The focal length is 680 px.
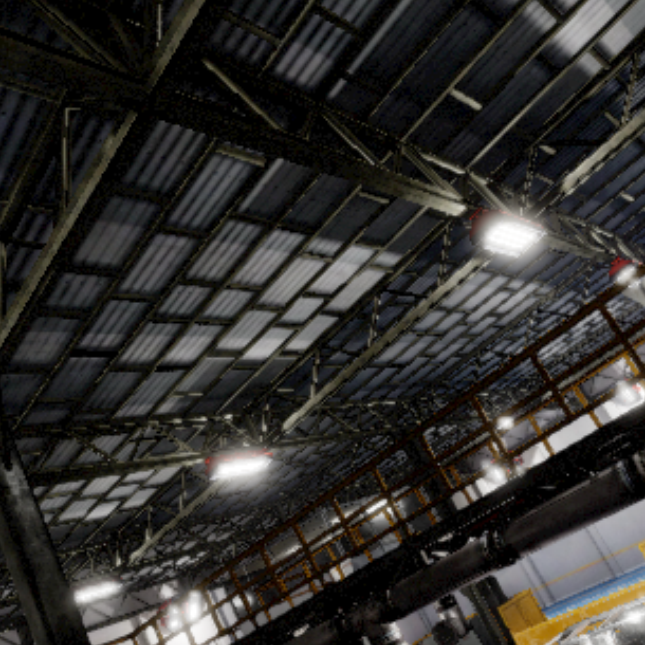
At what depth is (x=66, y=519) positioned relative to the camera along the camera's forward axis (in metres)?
16.9

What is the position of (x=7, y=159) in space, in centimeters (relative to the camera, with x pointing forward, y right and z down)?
(748, -329, -159)

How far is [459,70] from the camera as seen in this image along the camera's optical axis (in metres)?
9.77

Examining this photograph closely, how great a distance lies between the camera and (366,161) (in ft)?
29.8

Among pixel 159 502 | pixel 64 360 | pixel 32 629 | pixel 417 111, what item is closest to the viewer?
pixel 32 629

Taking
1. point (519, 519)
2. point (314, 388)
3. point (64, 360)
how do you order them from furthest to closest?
point (314, 388) > point (64, 360) > point (519, 519)

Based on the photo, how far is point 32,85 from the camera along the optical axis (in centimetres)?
694

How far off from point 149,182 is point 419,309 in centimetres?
619

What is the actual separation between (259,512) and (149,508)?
707 cm

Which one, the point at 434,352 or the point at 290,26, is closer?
the point at 290,26

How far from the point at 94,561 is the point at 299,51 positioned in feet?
57.6

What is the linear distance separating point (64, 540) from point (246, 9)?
1538cm

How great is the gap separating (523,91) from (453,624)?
10.0m

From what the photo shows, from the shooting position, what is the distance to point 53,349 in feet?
34.7

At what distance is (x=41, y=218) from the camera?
8.35m

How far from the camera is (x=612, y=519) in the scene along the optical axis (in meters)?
32.0

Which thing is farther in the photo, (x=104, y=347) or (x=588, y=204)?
(x=588, y=204)

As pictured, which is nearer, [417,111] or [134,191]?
[134,191]

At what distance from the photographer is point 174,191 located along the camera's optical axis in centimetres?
902

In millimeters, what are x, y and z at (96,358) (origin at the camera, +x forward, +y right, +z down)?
(11353, -3784, 698)

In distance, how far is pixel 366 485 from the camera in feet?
104

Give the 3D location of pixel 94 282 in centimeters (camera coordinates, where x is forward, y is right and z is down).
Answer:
(974, -321, -46)

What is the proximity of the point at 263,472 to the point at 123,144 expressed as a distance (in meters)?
16.4
